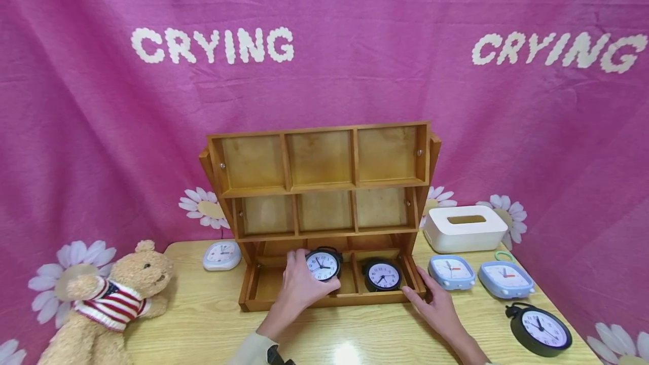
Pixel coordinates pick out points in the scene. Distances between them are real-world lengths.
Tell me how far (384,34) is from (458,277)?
1.984 feet

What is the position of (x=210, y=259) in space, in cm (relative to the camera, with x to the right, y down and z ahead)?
(-30.0, 23.3, 69.5)

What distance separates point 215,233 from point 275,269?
9.75 inches

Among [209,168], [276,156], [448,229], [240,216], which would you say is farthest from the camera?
[448,229]

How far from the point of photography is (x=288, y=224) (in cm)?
59.0

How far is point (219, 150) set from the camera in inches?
19.10

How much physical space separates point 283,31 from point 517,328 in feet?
2.61

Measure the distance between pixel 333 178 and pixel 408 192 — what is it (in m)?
0.18

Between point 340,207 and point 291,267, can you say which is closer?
point 291,267

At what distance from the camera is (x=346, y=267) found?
2.236 ft

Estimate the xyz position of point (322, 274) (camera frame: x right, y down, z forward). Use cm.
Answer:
(0.5, 22.2, 55.7)

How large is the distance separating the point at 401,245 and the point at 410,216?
5.11 inches

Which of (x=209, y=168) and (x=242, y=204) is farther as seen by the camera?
(x=242, y=204)

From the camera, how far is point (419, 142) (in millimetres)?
482

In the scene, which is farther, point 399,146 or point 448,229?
point 448,229

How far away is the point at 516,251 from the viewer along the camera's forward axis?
0.67 meters

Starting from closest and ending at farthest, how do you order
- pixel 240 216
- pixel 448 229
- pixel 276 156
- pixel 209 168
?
pixel 209 168 → pixel 276 156 → pixel 240 216 → pixel 448 229

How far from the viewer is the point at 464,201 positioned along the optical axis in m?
0.75

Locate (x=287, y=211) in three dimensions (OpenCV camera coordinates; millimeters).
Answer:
(-76, 74, 591)

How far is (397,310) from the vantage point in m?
0.58

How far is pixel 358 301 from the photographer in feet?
1.88

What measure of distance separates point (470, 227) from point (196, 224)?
0.78m

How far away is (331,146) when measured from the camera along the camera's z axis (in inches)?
19.65
